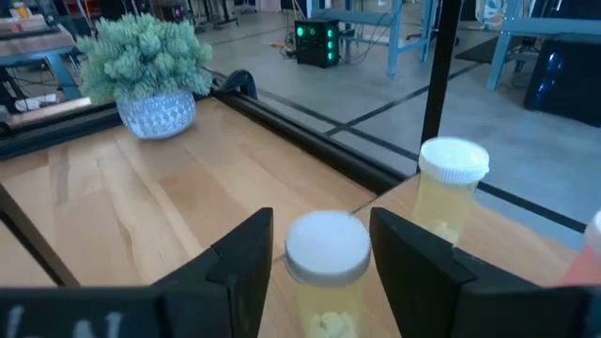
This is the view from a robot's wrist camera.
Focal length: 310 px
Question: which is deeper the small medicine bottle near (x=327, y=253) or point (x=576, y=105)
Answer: Point (x=576, y=105).

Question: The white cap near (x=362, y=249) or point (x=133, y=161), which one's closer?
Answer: The white cap near (x=362, y=249).

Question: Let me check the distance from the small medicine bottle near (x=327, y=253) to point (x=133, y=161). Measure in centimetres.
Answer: 34.5 cm.

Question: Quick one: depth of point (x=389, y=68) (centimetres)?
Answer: 318.4 cm.

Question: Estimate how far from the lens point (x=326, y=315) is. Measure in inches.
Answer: 3.9 in.

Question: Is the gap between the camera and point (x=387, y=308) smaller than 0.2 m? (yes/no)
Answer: Yes.

